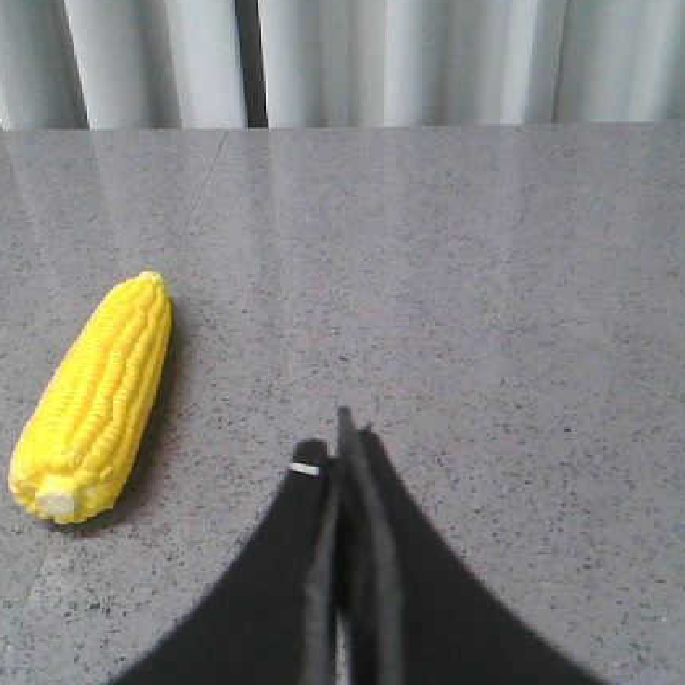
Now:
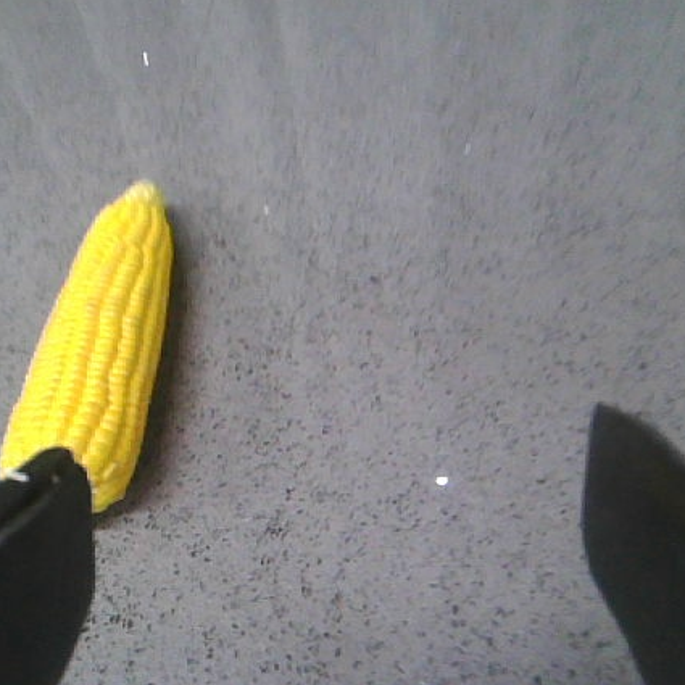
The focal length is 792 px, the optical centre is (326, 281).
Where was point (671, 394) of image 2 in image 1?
[590, 450]
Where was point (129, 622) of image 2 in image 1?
[107, 610]
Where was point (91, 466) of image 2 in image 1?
[91, 463]
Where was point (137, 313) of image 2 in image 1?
[140, 357]
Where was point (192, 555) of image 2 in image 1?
[168, 559]
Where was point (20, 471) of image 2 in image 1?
on the gripper
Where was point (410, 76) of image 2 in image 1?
[381, 213]
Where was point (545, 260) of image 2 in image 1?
[488, 349]
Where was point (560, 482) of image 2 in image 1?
[493, 512]
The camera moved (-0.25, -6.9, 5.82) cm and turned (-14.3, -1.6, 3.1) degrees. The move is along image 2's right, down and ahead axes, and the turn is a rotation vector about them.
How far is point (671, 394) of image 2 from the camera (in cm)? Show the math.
In image 1: (590, 450)
Lens distortion: small
With the camera's turn undone = (590, 450) rotated by (14.3, 1.6, -3.1) degrees = (613, 236)
Shift in y = 236 − 394 = -158 px
Pixels from centre = 236 − 281 = -45 px
Depth = (focal length × move down − pixels from centre × move ahead) / shift = (792 × (-6.9) − (-45) × 5.82) / (-158) = (-5464.8 − (-261.9)) / (-158) = -5202.9 / (-158) = 32.9 cm
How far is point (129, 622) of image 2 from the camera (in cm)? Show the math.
In image 1: (107, 610)
Lens distortion: small
With the camera's turn undone = (107, 610) rotated by (14.3, 1.6, -3.1) degrees = (156, 404)
Shift in y = 404 − 622 = -218 px
Pixels from centre = 404 − 281 = 123 px
Depth = (focal length × move down − pixels from centre × move ahead) / shift = (792 × (-6.9) − 123 × 5.82) / (-218) = (-5464.8 − 715.86) / (-218) = -6180.66 / (-218) = 28.4 cm
